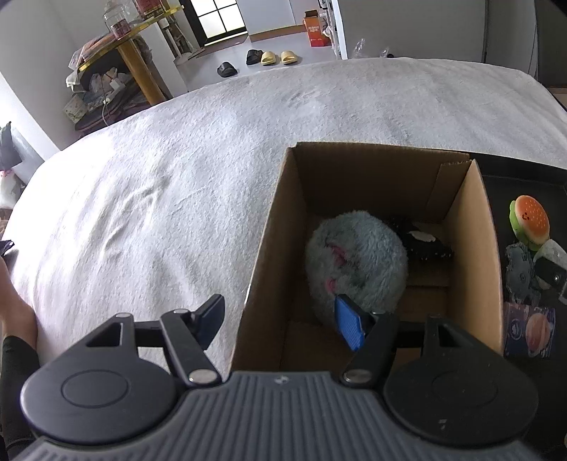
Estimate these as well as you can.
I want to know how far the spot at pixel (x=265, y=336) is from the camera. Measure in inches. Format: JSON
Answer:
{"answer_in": 6.2}
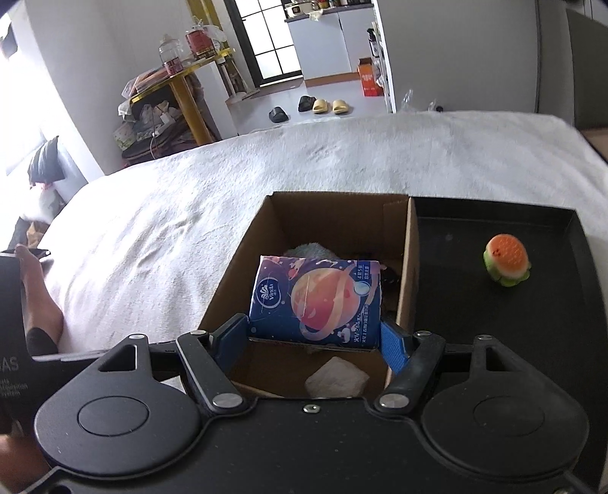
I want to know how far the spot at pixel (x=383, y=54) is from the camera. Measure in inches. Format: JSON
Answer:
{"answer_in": 49.4}
